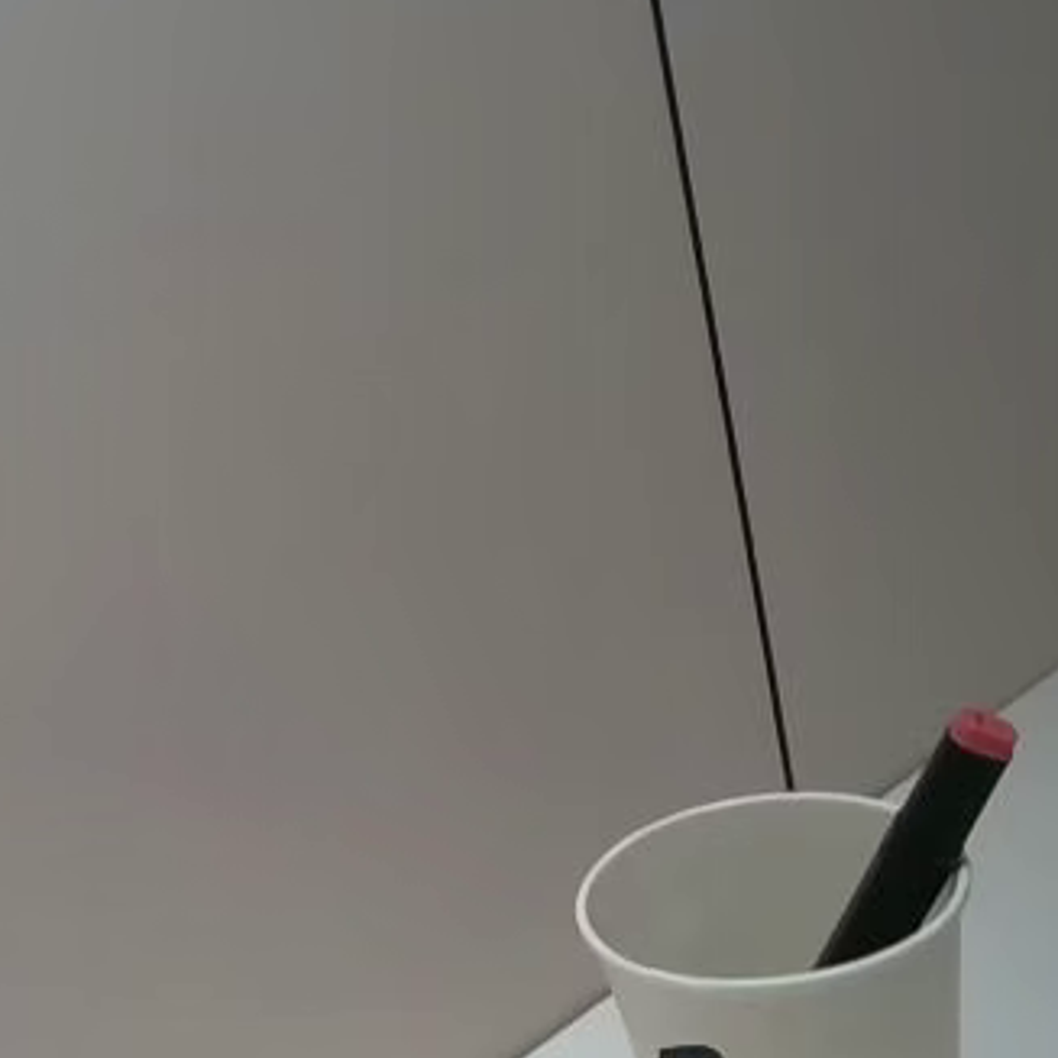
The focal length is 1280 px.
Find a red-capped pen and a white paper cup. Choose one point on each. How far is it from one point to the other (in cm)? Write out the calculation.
Red-capped pen: at (923, 842), depth ≈ 27.7 cm
White paper cup: at (794, 1036), depth ≈ 26.5 cm
Offset across the image ≈ 5.1 cm
Depth offset = 27.7 − 26.5 = 1.2 cm
Straight-line distance = √(offset across the image² + depth offset²) = √(5.1² + 1.2²) = 5.2 cm
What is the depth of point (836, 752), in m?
0.52
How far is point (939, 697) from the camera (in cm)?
56.0
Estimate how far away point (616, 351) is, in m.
0.43
